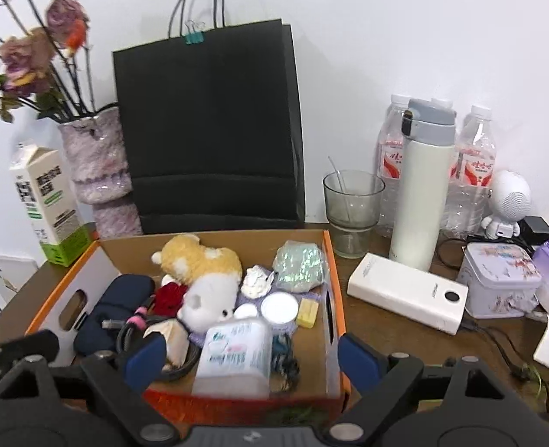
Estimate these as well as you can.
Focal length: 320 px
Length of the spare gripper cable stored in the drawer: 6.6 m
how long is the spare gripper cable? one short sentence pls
The spare gripper cable is 6.6 m long.

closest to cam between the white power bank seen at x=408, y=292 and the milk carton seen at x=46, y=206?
The white power bank.

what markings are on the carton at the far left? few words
Dark printed text and a green band

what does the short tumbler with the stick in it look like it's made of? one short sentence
It looks like it's made of clear glass or plastic.

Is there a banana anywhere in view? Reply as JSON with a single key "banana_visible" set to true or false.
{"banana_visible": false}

